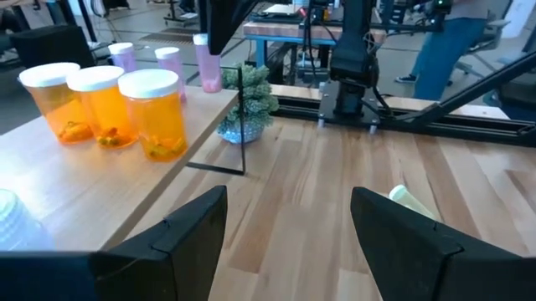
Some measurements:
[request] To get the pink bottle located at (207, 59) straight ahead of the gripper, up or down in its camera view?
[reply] up
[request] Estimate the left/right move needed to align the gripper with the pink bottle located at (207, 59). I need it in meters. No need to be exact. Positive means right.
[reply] -0.08
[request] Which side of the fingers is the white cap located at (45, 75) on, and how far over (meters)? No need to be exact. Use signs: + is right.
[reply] -0.21
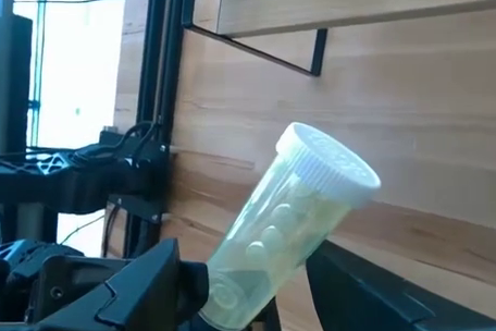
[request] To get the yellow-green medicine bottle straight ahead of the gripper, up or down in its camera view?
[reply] up
